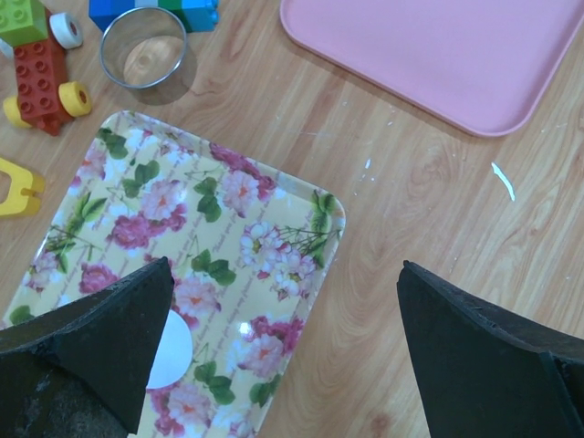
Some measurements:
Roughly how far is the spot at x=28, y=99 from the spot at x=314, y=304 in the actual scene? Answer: Roughly 28.1 centimeters.
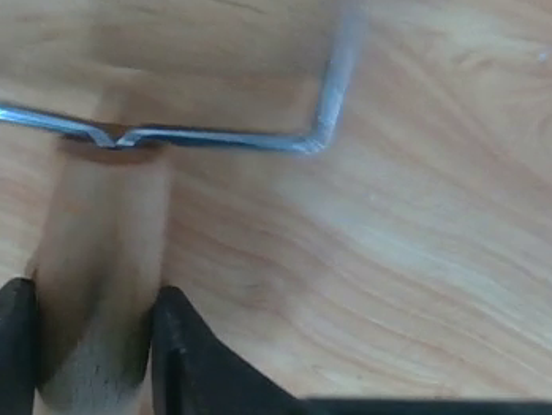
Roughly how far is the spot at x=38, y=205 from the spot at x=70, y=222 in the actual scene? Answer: Roughly 1.9 centimeters.
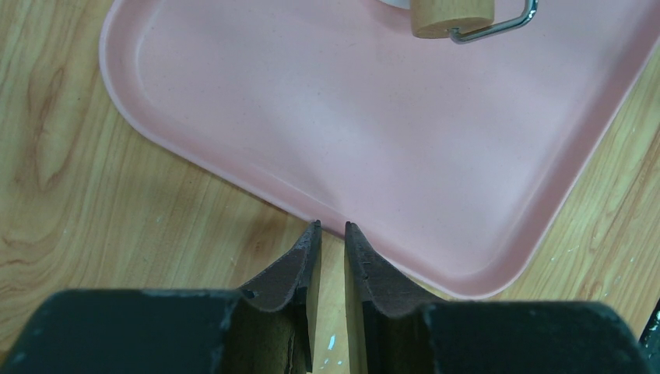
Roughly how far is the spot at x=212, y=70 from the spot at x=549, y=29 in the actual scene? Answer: Roughly 17.2 centimeters.
